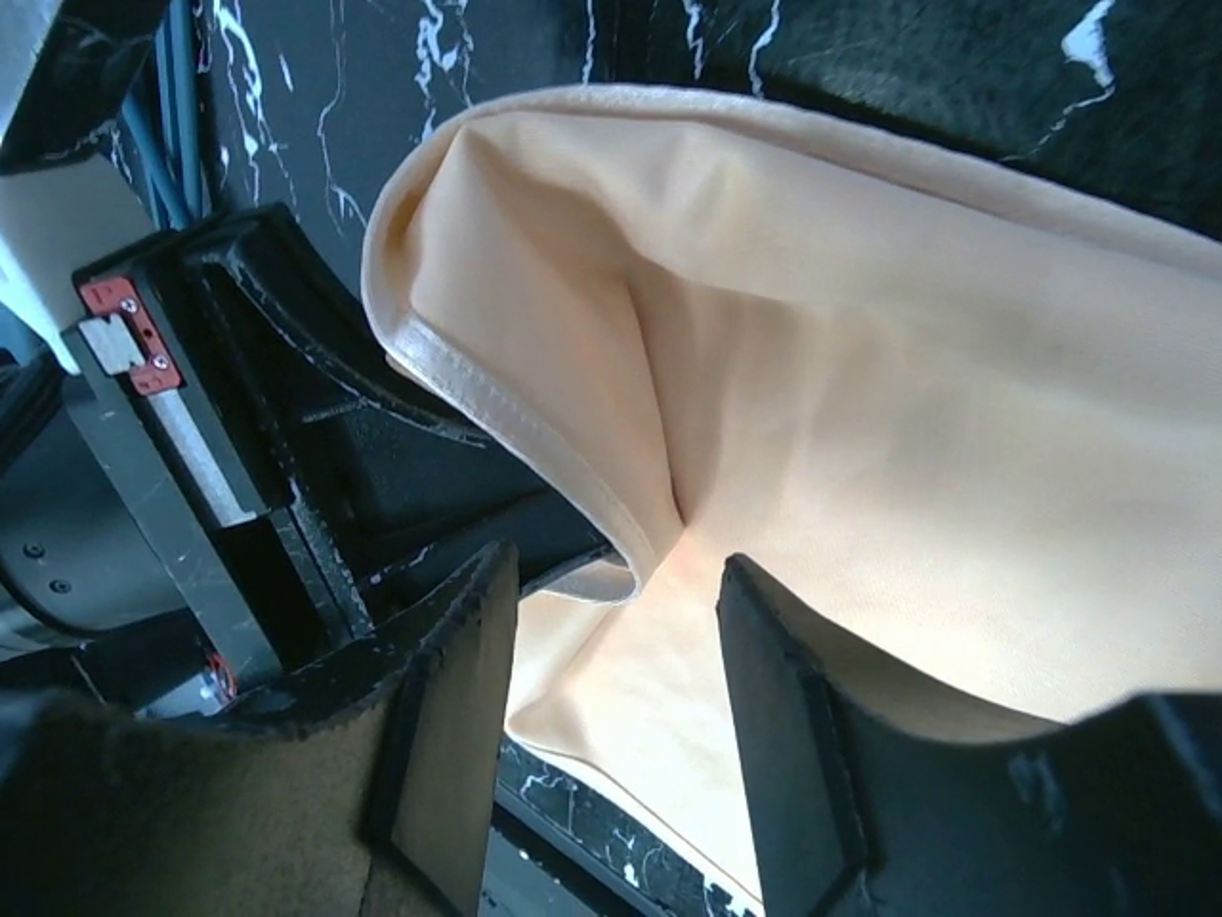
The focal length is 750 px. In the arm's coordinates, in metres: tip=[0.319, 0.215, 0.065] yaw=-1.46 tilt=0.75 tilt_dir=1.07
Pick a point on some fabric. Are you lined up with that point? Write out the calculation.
Fabric: at (909, 373)
Where the gripper would land if lowered straight down: (746, 463)
Gap right in the picture ≈ 0.036 m
Gap up in the picture ≈ 0.032 m
Picture right, in the arm's axes = (cos(yaw), sin(yaw)) = (cos(-1.46), sin(-1.46)) = (0.111, -0.994)
Picture up, in the arm's axes = (-sin(yaw), cos(yaw)) = (0.994, 0.111)
Move = gap right · picture right + gap up · picture up = 0.036 · (0.111, -0.994) + 0.032 · (0.994, 0.111) = (0.036, -0.032) m
Goal = tip + move = (0.319, 0.215) + (0.036, -0.032) = (0.355, 0.183) m
Distance to move = √(0.036² + (-0.032)²) = 0.048 m
Lined up (within 0.02 m)? 0.048 ≥ 0.02, so no
